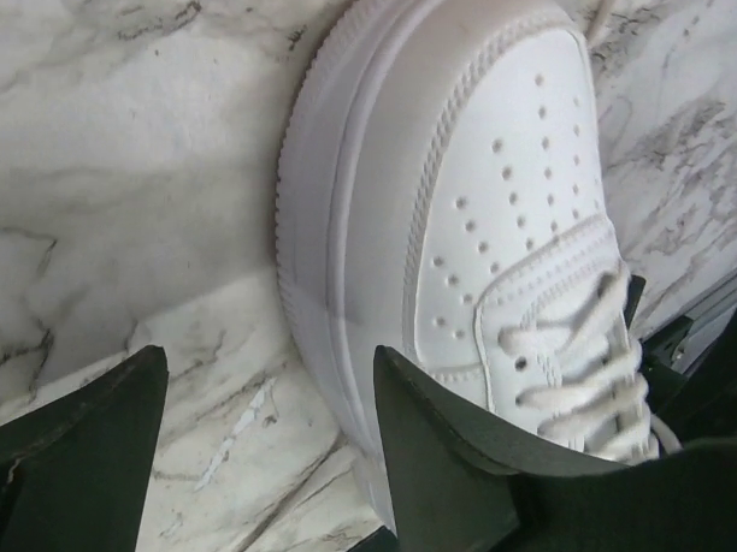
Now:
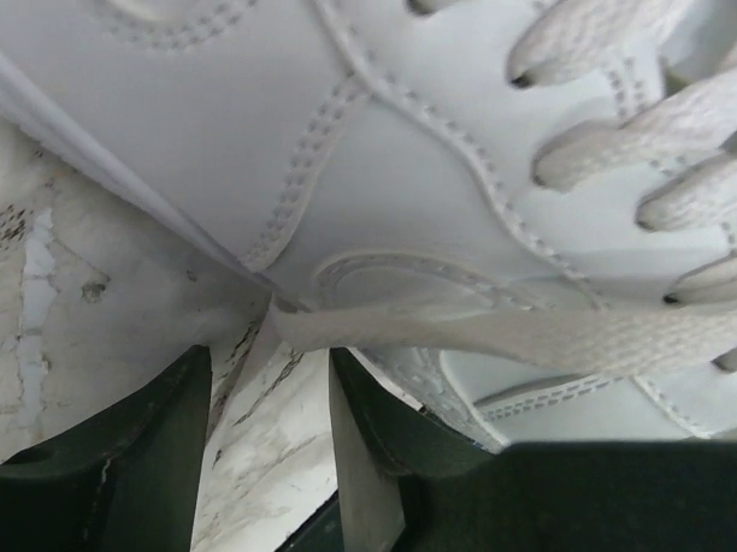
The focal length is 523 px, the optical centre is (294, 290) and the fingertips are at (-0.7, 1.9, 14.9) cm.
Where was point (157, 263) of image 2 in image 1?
[299, 413]
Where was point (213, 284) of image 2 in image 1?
[316, 430]
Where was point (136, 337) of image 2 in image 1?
[269, 452]
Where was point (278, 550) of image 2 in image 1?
out of view
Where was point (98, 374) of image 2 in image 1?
[241, 468]
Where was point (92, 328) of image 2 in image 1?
[255, 442]
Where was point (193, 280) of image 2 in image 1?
[309, 426]
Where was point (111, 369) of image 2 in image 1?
[247, 467]
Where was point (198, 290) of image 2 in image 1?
[308, 432]
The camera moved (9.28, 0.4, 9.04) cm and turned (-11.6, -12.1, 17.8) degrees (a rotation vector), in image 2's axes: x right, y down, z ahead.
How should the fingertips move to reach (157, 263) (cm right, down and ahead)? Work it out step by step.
In image 1: (299, 413)
Lens distortion: small
Corrected for the turn = (299, 413) rotated by (11.6, 12.1, -17.8) degrees = (430, 284)
Disparity in x = 430 - 157 = 273 px
Pixels from centre = 430 - 294 = 136 px
Depth = (focal length · move right - pixels from centre · move ahead) / disparity = (523 · 9.28 - 136 · 9.04) / 273 = (4853.44 - 1229.44) / 273 = 3624 / 273 = 13.3 cm
Right of the camera = (x - centre x) · depth / focal length = (157 - 294) · 13.3 / 523 = -3.5 cm
Down from the camera = (y - centre y) · depth / focal length = (263 - 290) · 13.3 / 523 = -0.7 cm
From the fingertips = (right, down, depth) - fingertips = (-3.5, -0.7, 13.3) - (-0.7, 1.9, 14.9) = (-2.8, -2.6, -1.6) cm
Between the fingers? no
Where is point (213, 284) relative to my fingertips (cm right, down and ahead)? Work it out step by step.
In image 1: (316, 430)
Lens distortion: small
Corrected for the turn = (316, 430) rotated by (11.6, 12.1, -17.8) degrees = (452, 295)
Disparity in x = 452 - 213 = 239 px
Pixels from centre = 452 - 294 = 158 px
Depth = (focal length · move right - pixels from centre · move ahead) / disparity = (523 · 9.28 - 158 · 9.04) / 239 = (4853.44 - 1428.32) / 239 = 3425.12 / 239 = 14.3 cm
Right of the camera = (x - centre x) · depth / focal length = (213 - 294) · 14.3 / 523 = -2.2 cm
Down from the camera = (y - centre y) · depth / focal length = (284 - 290) · 14.3 / 523 = -0.2 cm
From the fingertips = (right, down, depth) - fingertips = (-2.2, -0.2, 14.3) - (-0.7, 1.9, 14.9) = (-1.5, -2.1, -0.6) cm
Between the fingers? maybe
